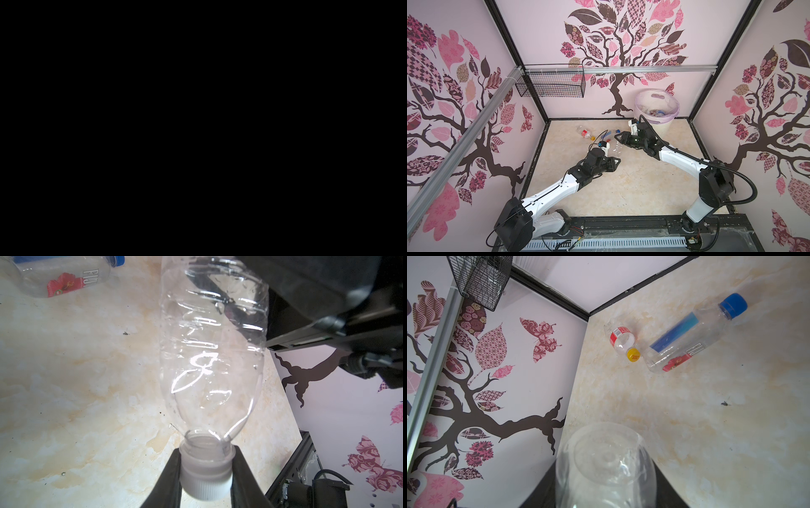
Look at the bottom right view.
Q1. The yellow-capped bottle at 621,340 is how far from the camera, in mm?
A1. Around 368 millimetres.

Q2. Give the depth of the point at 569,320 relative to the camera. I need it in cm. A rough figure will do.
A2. 69 centimetres from the camera.

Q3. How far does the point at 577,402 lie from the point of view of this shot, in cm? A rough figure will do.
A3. Roughly 59 centimetres.

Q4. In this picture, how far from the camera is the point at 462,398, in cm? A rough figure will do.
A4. 47 centimetres.

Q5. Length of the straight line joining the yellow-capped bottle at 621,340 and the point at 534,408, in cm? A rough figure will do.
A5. Straight line: 48 centimetres.

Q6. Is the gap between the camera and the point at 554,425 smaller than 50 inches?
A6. Yes

